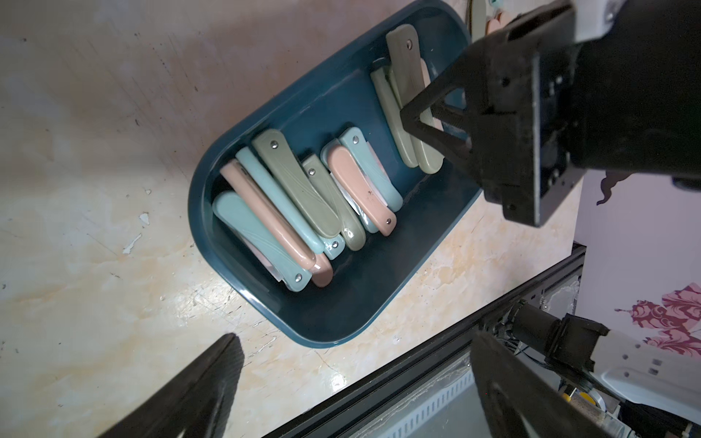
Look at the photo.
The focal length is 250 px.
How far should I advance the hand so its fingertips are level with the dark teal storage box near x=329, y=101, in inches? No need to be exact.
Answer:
7 inches.
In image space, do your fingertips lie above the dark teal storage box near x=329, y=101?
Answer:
No.
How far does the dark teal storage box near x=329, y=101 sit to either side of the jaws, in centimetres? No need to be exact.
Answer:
Left 2 centimetres.
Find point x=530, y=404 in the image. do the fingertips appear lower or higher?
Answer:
Higher.
